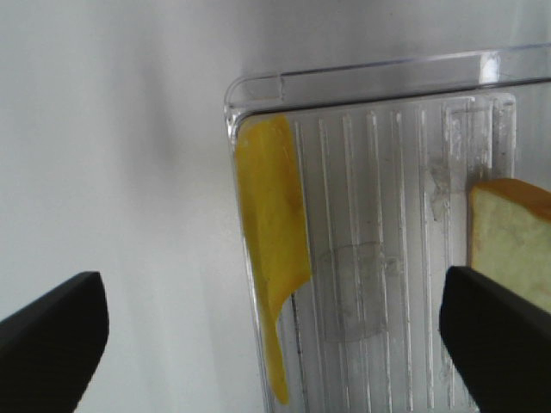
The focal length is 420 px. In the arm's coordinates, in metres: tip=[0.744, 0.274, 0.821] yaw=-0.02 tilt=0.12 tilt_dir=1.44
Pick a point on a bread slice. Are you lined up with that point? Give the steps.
Bread slice: pixel (510, 208)
Going straight down, the gripper lands at: (269, 229)
Gap right in the picture ~ 0.098 m
Gap up in the picture ~ 0.011 m
Picture right, in the arm's axes = (cos(yaw), sin(yaw)) = (cos(-0.02), sin(-0.02)) = (1.000, -0.020)
Picture up, in the arm's axes = (-sin(yaw), cos(yaw)) = (0.020, 1.000)
Move = gap right * picture right + gap up * picture up = 0.098 * (1.000, -0.020) + 0.011 * (0.020, 1.000) = (0.098, 0.009) m
Goal = tip + move = (0.744, 0.274) + (0.098, 0.009) = (0.842, 0.283) m
Distance to move = sqrt(0.098**2 + 0.009**2) = 0.098 m
Lined up (within 0.02 m)? 0.098 >= 0.02, so no
